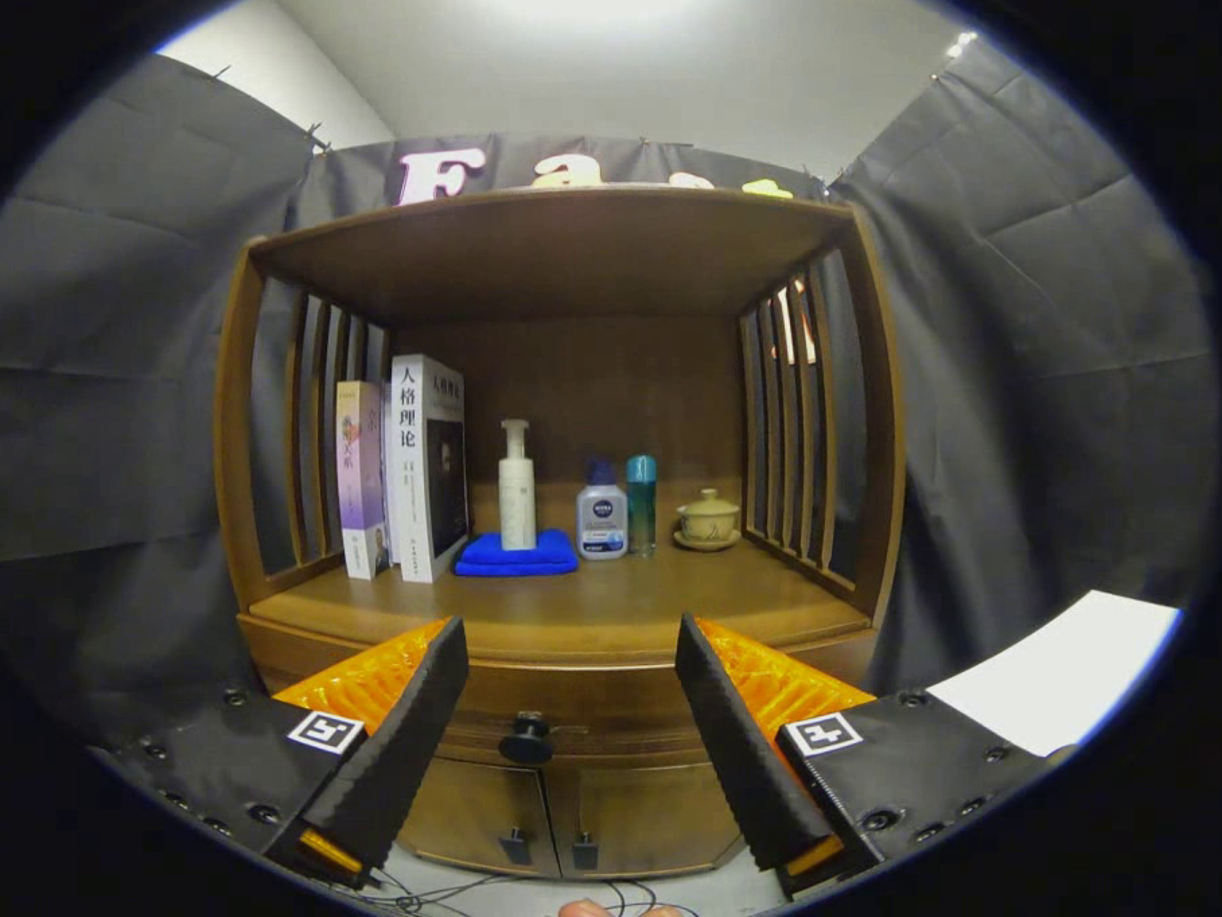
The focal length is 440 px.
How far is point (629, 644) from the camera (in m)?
0.29
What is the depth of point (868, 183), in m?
1.07
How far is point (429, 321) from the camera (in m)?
0.58
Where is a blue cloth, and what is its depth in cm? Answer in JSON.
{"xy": [486, 562], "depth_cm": 45.3}
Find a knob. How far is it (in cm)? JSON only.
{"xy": [522, 746], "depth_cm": 23.2}
